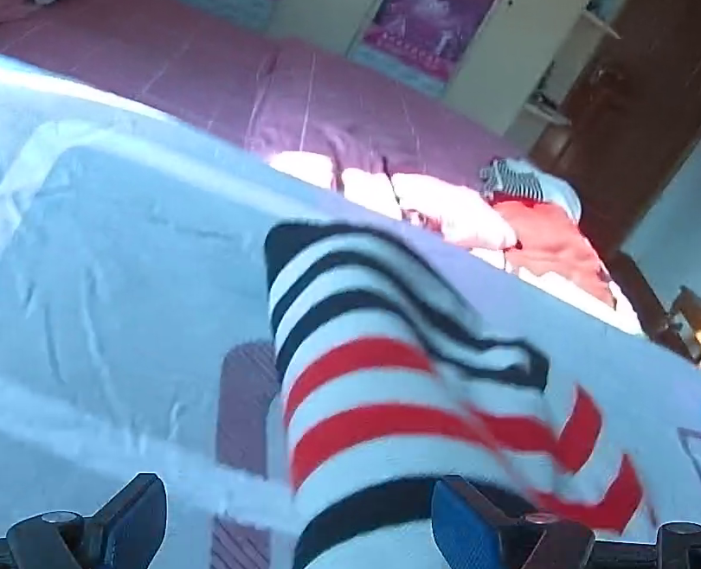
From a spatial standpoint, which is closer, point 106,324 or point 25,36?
point 106,324

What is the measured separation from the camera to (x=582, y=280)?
135.4 centimetres

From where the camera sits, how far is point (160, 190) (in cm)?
38.0

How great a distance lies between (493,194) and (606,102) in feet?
6.962

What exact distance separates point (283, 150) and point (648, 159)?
2933 millimetres

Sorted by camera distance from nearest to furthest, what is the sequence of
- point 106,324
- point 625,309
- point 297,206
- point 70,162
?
point 106,324
point 70,162
point 297,206
point 625,309

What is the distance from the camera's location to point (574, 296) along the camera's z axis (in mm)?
1311

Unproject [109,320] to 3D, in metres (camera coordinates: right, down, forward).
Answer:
(-0.108, 0.015, 0.277)

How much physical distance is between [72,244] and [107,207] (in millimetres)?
44

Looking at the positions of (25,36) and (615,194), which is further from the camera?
(615,194)

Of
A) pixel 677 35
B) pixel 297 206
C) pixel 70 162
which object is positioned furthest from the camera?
pixel 677 35

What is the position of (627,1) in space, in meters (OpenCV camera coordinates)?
(1.430, -1.470, 2.883)

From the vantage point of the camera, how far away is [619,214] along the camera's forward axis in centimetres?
360.5

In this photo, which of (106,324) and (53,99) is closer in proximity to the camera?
(106,324)

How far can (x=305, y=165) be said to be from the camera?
1158 mm

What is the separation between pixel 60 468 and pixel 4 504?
0.089 feet

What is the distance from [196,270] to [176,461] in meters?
0.125

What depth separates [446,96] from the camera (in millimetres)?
2702

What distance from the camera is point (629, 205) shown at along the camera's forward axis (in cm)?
357.6

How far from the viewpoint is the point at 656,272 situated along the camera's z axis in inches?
134.22

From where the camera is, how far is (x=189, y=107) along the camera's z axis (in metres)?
1.265

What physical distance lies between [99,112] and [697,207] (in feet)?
11.612

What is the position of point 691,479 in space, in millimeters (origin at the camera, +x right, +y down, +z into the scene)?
(258, 140, 422)
